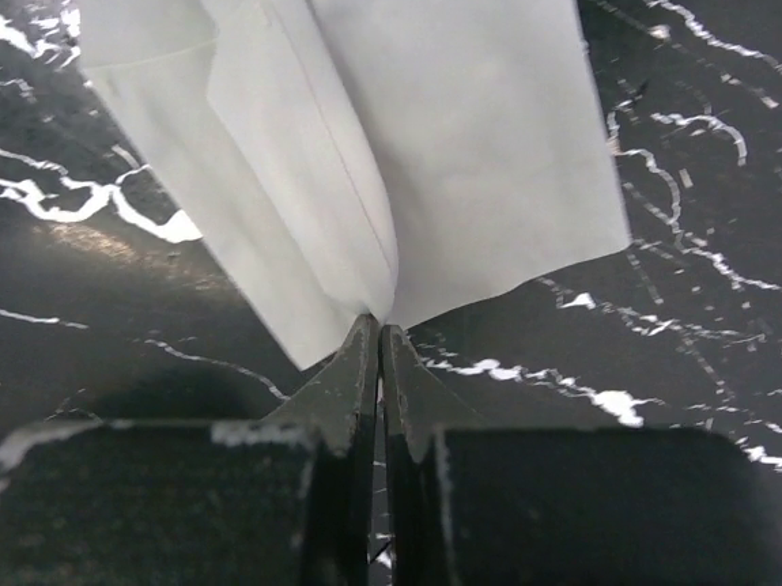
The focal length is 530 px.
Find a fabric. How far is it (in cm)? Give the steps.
Position in the image: (367, 113)
Edge pixels: (149, 160), (584, 57)
Apparent size = √((584 - 149)² + (160 - 57)²) = 447 px
True size ≈ 14.9 cm
Distance from the camera = focal length × true size / apparent size = 530 × 14.9 / 447 = 17.7 cm
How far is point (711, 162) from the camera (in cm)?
19.0
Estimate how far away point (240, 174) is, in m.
0.180
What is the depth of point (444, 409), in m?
0.084
